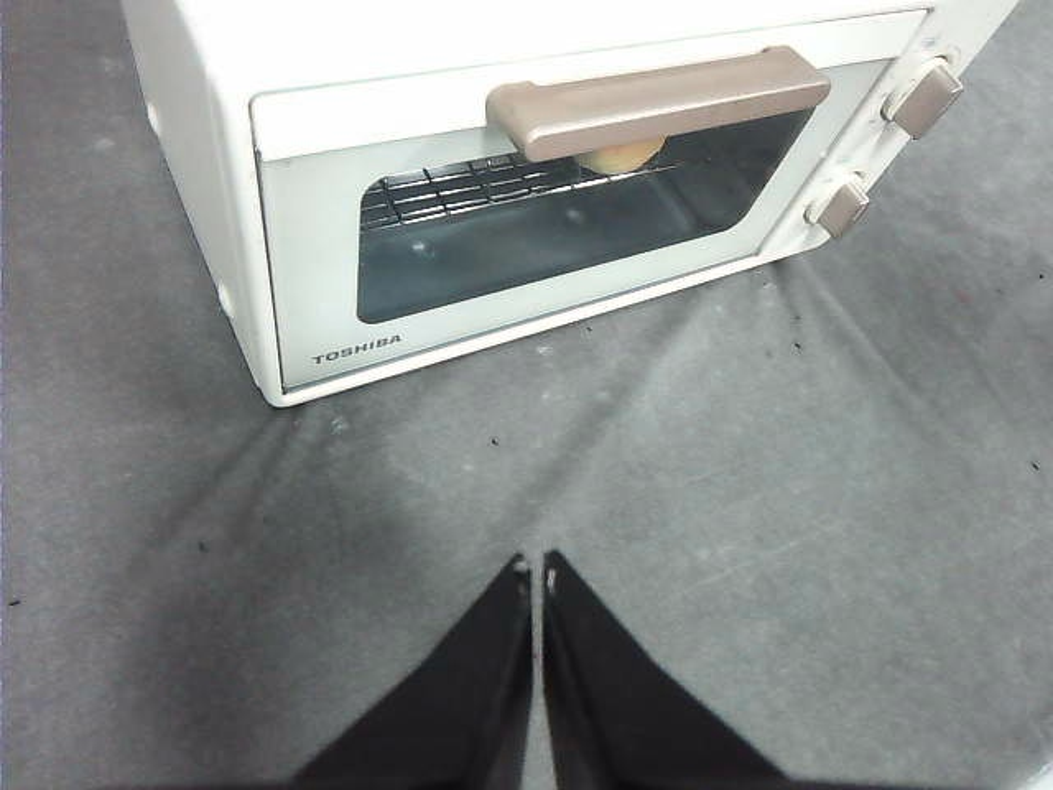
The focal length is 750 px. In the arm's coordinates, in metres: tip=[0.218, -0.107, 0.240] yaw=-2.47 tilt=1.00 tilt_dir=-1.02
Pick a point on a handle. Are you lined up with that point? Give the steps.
Handle: at (565, 119)
Where the gripper would land if lowered vertically: (440, 776)
Error right in the picture ≈ 0.013 m
Error up in the picture ≈ 0.157 m
Picture right, in the arm's axes = (cos(yaw), sin(yaw)) = (cos(-2.47), sin(-2.47)) = (-0.783, -0.622)
Picture up, in the arm's axes = (-sin(yaw), cos(yaw)) = (0.622, -0.783)
Move = error right × picture right + error up × picture up = 0.013 × (-0.783, -0.622) + 0.157 × (0.622, -0.783) = (0.087, -0.131) m
New position = tip + move = (0.218, -0.107) + (0.087, -0.131) = (0.305, -0.238) m
Distance to move = √(0.087² + (-0.131)²) = 0.157 m
Lined up (within 0.02 m)? 0.157 ≥ 0.02, so no
